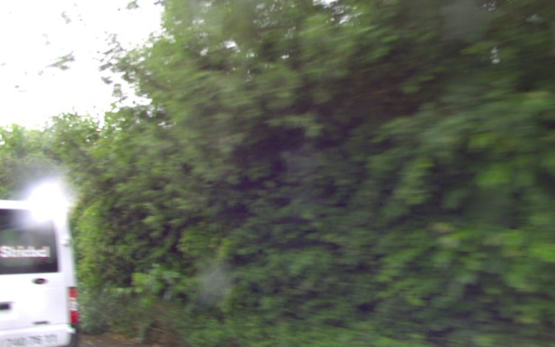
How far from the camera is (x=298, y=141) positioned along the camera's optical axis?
7320mm

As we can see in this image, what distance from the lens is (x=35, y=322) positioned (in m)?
5.86

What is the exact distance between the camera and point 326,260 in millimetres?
6504

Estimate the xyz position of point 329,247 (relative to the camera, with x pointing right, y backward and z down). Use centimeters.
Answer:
(59, -673, 82)

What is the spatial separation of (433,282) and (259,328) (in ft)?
8.44

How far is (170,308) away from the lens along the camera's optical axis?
27.0 feet

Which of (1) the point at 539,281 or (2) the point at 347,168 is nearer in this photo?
(1) the point at 539,281

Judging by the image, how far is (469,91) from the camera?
17.0 feet

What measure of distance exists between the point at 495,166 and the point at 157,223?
4.32m

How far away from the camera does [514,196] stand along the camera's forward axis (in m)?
5.53

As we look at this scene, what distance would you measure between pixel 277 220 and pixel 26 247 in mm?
3108

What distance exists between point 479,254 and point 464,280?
0.27 m

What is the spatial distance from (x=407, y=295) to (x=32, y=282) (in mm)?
3793

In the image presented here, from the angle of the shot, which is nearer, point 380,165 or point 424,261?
point 424,261

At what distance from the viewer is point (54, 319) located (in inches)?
236

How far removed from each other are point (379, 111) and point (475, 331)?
2.40 metres

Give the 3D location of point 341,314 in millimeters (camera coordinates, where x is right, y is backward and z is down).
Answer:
(683, -6263, 1460)

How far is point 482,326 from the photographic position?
213 inches

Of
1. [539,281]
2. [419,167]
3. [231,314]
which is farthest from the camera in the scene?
[231,314]

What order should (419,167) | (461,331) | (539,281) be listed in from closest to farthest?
1. (539,281)
2. (419,167)
3. (461,331)

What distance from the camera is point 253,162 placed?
7.29 m

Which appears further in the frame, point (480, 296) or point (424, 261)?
point (424, 261)

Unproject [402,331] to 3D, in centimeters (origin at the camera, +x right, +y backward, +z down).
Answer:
(129, -606, 159)
